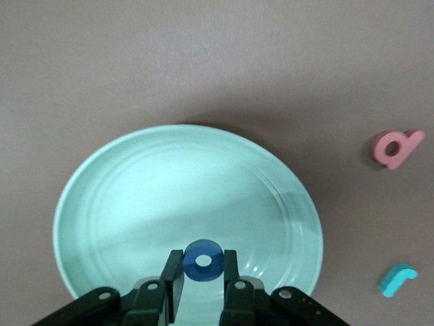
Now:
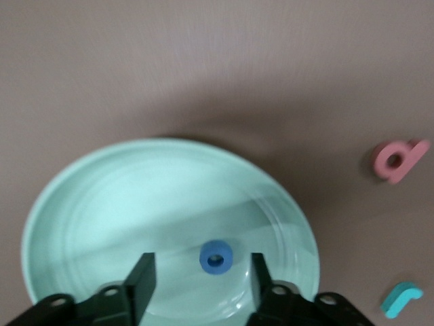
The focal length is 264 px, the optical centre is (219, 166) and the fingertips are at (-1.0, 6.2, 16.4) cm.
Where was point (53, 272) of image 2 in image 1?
[83, 260]
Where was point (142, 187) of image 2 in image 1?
[162, 172]
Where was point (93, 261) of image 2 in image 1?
[119, 250]
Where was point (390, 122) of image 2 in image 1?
[389, 113]
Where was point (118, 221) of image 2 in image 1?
[140, 209]
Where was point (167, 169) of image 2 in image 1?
[185, 154]
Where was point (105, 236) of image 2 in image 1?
[129, 225]
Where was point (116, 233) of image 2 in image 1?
[140, 221]
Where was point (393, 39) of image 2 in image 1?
[393, 37]
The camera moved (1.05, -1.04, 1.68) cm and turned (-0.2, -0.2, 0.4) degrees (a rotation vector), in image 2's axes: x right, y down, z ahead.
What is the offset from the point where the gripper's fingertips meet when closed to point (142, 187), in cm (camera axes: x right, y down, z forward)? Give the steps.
Same point in image 1: (162, 172)
Lens distortion: small
Without the rotation = (162, 172) rotated by (0.2, 0.2, -0.4) degrees = (163, 171)
Parallax in x = 163 - 142 = 21 px
Pixels from centre = 163 - 219 = -56 px
Depth = (focal length * move right - pixels from centre * move ahead) / parallax = (264 * 1.05 - (-56) * 1.68) / 21 = (277.2 - (-94.08)) / 21 = 371.28 / 21 = 17.7 cm
Right of the camera = (x - centre x) * depth / focal length = (142 - 219) * 17.7 / 264 = -5.2 cm
Down from the camera = (y - centre y) * depth / focal length = (187 - 166) * 17.7 / 264 = 1.4 cm
Offset = (right, down, depth) - fingertips = (-5.2, 1.4, 17.7) - (-1.0, 6.2, 16.4) = (-4.2, -4.8, 1.3) cm
Between the fingers? no
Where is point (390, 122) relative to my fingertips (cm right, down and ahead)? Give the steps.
Same point in image 1: (389, 113)
Lens distortion: small
Without the rotation = (389, 113) rotated by (0.2, 0.2, -0.4) degrees = (390, 111)
Parallax in y = 111 - 122 = -11 px
Pixels from centre = 111 - 166 = -55 px
Depth = (focal length * move down - pixels from centre * move ahead) / parallax = (264 * (-1.04) - (-55) * 1.68) / (-11) = (-274.56 - (-92.4)) / (-11) = -182.16 / (-11) = 16.6 cm
Right of the camera: about 11.0 cm
Down from the camera: about -2.8 cm
Offset = (right, down, depth) - fingertips = (11.0, -2.8, 16.6) - (-1.0, 6.2, 16.4) = (12.0, -9.0, 0.2) cm
Between the fingers? no
